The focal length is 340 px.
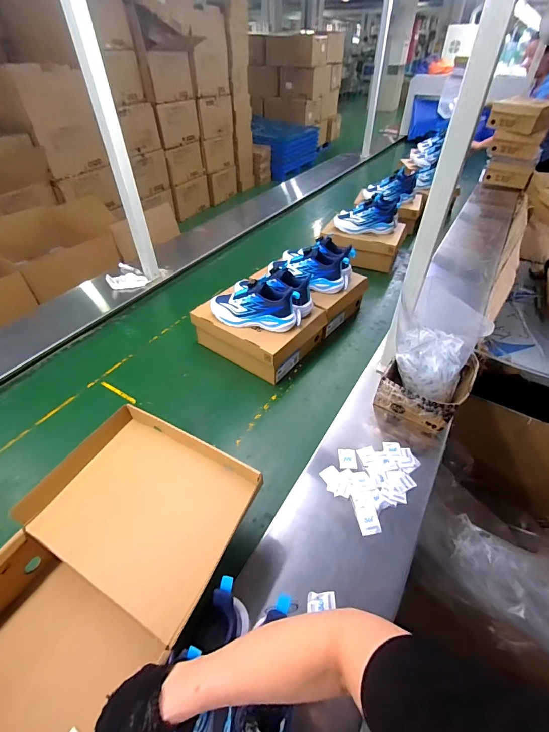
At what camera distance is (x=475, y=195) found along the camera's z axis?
2.084m

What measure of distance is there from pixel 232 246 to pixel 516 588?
5.031 feet

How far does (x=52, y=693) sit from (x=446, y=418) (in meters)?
0.794

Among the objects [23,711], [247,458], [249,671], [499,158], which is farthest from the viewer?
[499,158]

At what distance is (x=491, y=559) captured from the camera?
2.181 feet

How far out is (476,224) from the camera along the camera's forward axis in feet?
5.493

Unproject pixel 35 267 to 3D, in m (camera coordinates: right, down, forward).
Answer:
(-1.172, -0.485, 1.656)

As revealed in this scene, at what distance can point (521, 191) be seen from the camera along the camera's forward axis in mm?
1893

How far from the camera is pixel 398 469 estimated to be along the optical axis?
0.688 m

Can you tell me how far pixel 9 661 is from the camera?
0.494 meters

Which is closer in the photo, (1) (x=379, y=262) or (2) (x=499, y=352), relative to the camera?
(2) (x=499, y=352)

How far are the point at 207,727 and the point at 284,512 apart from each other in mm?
298

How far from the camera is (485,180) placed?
201.6 cm

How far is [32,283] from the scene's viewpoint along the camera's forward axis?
166.9 centimetres

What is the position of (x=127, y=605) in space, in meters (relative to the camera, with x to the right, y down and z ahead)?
(-0.210, 0.343, 0.483)

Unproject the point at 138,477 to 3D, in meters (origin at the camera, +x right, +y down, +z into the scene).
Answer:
(-0.241, 0.198, 0.595)

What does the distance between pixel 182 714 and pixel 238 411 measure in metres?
0.556

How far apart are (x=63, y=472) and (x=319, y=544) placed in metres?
0.462

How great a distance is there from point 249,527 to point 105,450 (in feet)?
1.001

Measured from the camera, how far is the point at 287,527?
61.1cm

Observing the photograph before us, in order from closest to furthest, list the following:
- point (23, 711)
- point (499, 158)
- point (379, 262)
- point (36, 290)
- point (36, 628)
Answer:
point (23, 711) → point (36, 628) → point (379, 262) → point (36, 290) → point (499, 158)

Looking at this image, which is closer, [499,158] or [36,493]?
[36,493]

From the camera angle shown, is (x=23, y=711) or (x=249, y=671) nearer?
(x=249, y=671)
